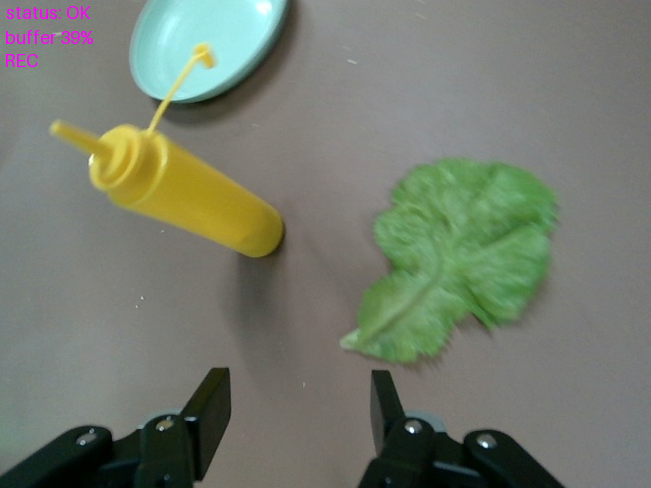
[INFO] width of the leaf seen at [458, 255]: 10 cm
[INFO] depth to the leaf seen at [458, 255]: 27 cm
